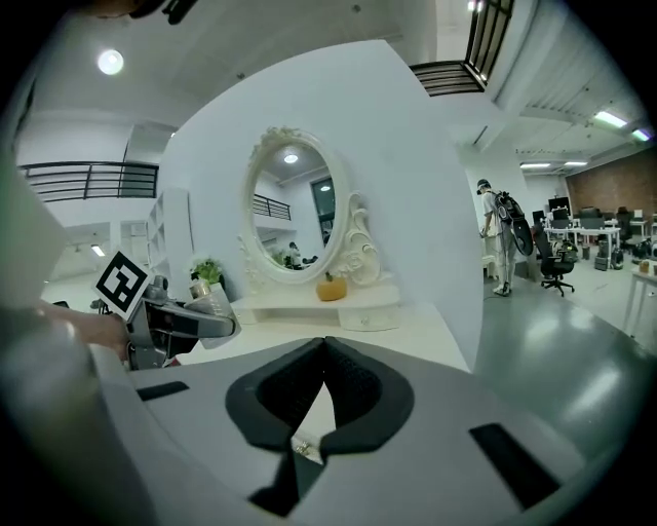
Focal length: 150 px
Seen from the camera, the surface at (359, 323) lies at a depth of 41.4 centimeters.
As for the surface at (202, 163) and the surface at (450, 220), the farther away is the surface at (202, 163).
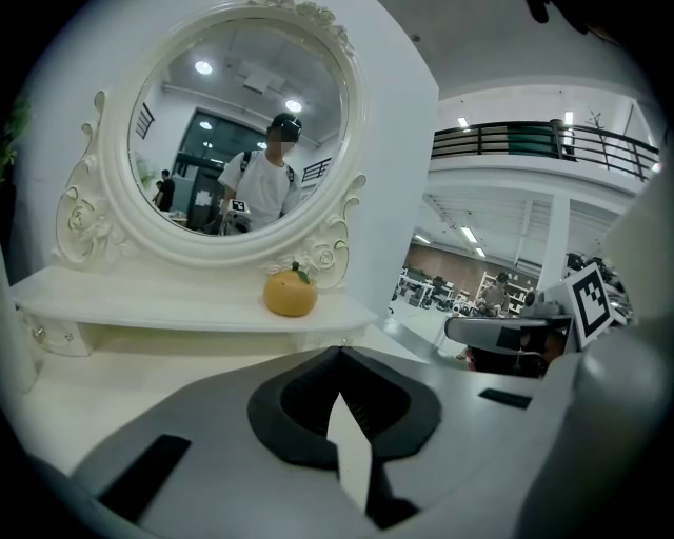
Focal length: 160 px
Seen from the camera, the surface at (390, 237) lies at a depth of 56.4 centimeters.
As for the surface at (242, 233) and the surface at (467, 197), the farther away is the surface at (467, 197).
